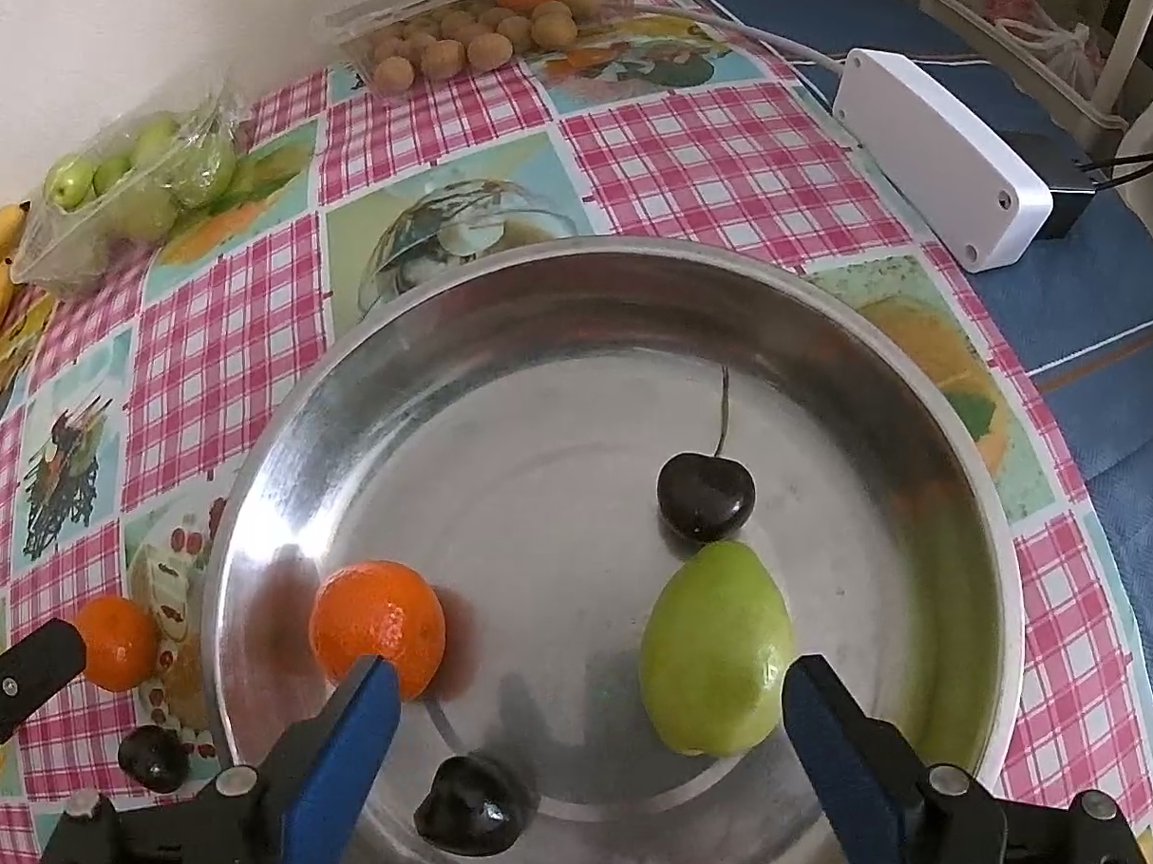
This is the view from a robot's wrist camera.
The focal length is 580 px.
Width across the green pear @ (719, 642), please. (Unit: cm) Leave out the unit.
3.8

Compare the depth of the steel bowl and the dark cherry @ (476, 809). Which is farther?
steel bowl

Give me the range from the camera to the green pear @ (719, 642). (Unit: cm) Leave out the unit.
13.0

